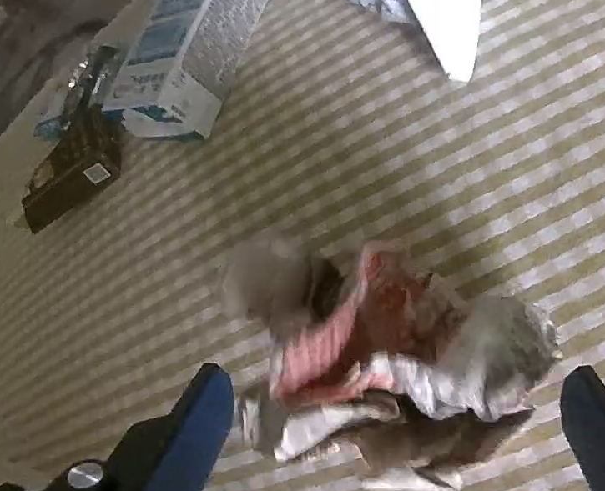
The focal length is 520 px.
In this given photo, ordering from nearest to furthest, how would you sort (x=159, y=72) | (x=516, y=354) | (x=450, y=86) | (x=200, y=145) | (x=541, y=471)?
(x=516, y=354) → (x=541, y=471) → (x=450, y=86) → (x=159, y=72) → (x=200, y=145)

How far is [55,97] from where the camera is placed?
296mm

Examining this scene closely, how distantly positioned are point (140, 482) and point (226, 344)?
0.407 feet

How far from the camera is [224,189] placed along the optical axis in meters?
0.227

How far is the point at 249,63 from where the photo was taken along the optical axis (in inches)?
9.72

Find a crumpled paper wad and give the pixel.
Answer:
[395,364]

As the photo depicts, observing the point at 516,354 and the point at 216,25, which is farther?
the point at 216,25

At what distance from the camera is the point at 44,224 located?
283 millimetres

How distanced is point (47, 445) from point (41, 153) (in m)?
0.211

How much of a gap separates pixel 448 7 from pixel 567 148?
6.5 centimetres

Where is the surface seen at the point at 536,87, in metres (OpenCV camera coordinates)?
(0.081, -0.057, 0.163)

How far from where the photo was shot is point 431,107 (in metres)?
0.183

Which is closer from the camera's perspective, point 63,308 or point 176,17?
point 176,17

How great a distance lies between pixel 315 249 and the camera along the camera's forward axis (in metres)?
0.191

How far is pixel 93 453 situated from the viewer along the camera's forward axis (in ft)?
0.745

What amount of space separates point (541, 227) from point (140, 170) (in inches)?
8.06

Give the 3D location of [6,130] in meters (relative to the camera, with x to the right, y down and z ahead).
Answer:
(-0.284, -0.104, 0.417)

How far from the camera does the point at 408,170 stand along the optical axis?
0.591 feet
